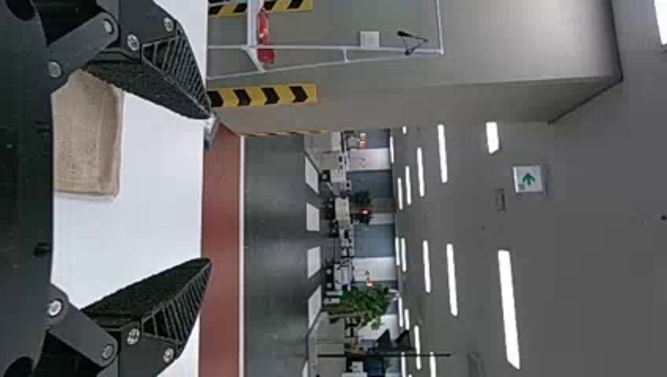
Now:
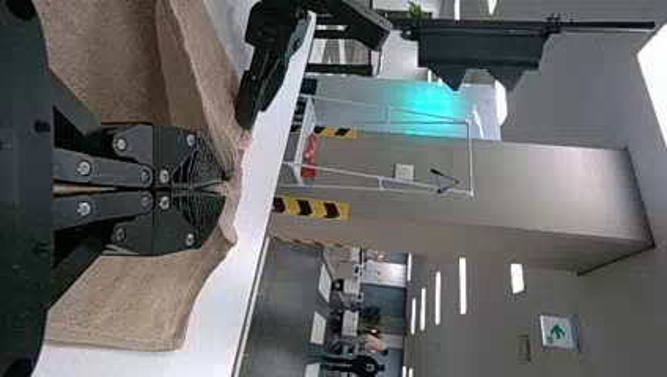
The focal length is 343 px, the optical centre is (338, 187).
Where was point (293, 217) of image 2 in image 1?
[261, 108]
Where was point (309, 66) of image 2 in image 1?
out of view
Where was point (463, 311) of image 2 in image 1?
[444, 180]
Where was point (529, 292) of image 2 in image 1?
[503, 150]
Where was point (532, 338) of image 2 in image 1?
[506, 190]
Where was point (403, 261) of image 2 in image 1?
[385, 145]
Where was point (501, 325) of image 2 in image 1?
[479, 185]
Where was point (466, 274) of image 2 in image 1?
[445, 144]
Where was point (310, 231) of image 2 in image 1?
[283, 121]
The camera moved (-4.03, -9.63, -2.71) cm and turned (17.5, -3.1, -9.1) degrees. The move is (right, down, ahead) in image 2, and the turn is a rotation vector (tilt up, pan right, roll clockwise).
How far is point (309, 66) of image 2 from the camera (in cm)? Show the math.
In image 1: out of view, so can't triangulate
Depth ≈ 226.8 cm
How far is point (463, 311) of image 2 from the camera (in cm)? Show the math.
In image 1: (444, 180)
Lens distortion: small
With the camera's turn undone = (444, 180) rotated by (-17.5, 3.1, 9.1) degrees = (462, 308)
Shift in y = 308 - 311 = -3 px, too small to triangulate
Depth ≈ 609.3 cm
